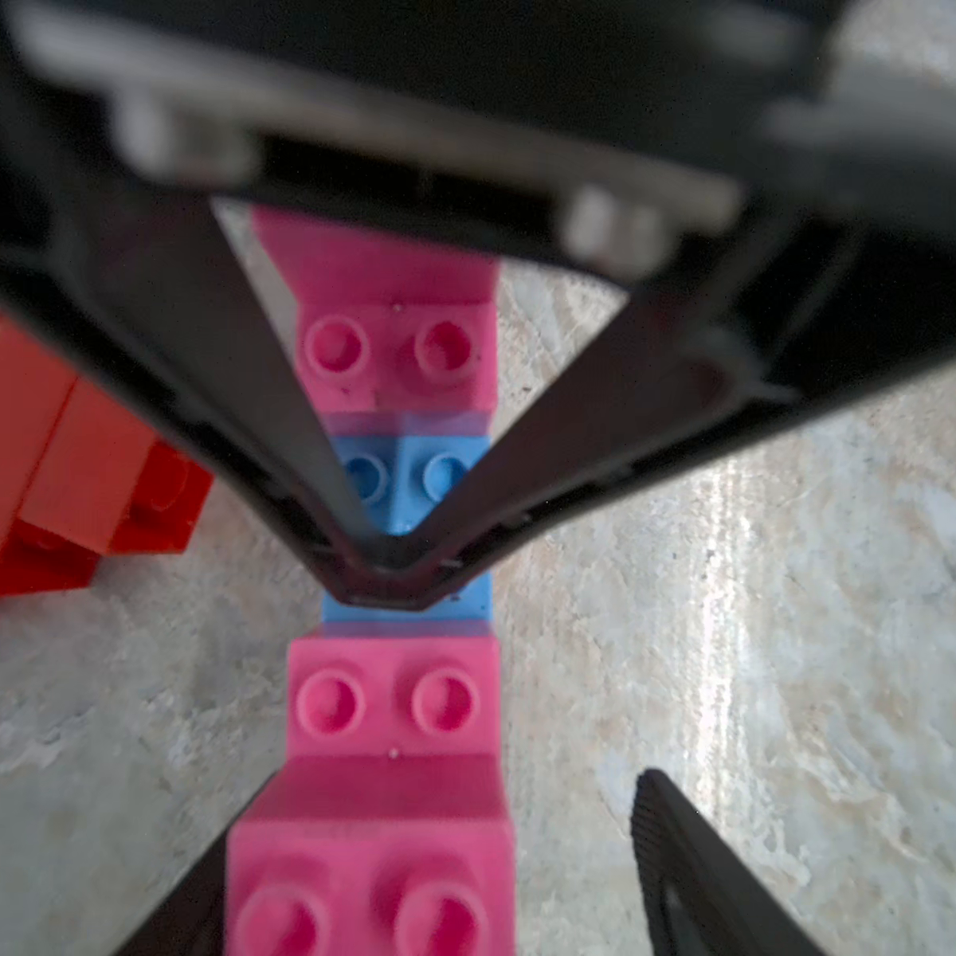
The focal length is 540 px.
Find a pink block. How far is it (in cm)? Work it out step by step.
Location: (373, 844)
Edges: (228, 856), (513, 856)
Size in pixels = 513 - 228 = 285 px
Actual size ≈ 3.1 cm
Distance = focal length × actual size / size in pixels = 540 × 3.1 / 285 = 5.9 cm
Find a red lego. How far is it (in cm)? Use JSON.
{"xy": [118, 492], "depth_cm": 10.5}
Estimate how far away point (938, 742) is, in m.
0.14
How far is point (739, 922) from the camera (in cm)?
6.2
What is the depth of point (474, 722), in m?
0.07
